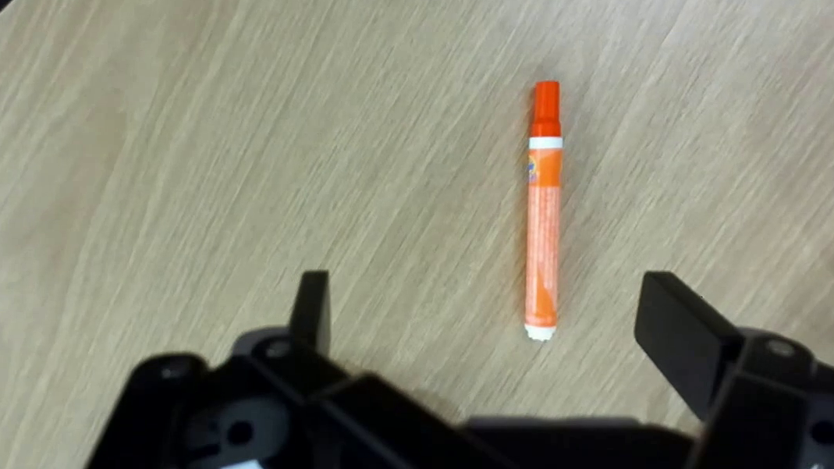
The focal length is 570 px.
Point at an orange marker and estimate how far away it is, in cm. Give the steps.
Position in the image: (544, 134)
Opposite edges: (539, 339), (547, 81)
Span in the image = √((547 - 539)² + (339 - 81)²) = 258 px
Real span ≈ 13.0 cm
Distance from the camera = focal length × real span / span in the image = 570 × 13.0 / 258 = 28.7 cm
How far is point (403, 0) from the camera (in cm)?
29.7
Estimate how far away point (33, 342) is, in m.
0.34
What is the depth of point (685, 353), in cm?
13.6
